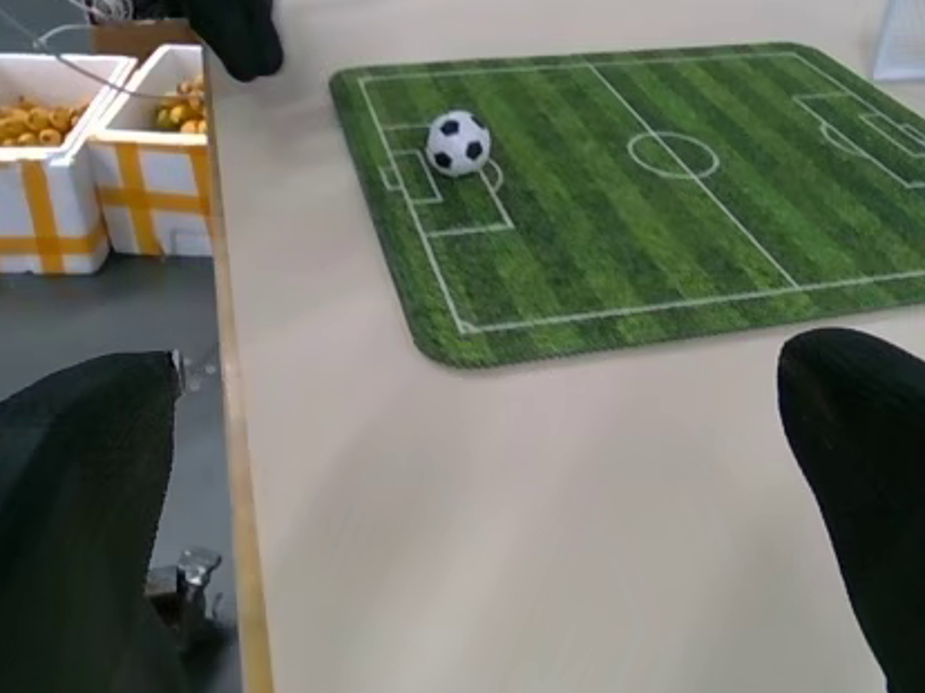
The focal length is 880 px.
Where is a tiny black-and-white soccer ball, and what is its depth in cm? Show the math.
Position in the image: (459, 139)
Edge pixels: (459, 110), (459, 175)
Size in pixels = 175 - 110 = 65 px
Actual size ≈ 2.2 cm
Depth = focal length · actual size / size in pixels = 880 · 2.2 / 65 = 29.8 cm
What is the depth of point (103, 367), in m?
0.09
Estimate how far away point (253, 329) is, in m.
0.24
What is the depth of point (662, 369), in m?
0.23
